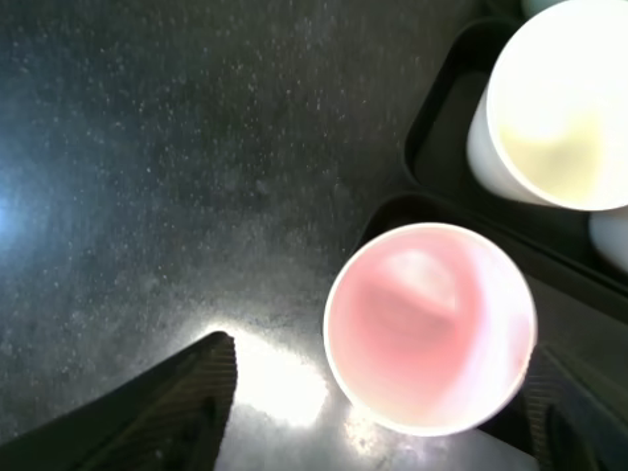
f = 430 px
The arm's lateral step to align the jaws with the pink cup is 0.9 inches to the right.
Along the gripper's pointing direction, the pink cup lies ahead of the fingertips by 2.9 inches.
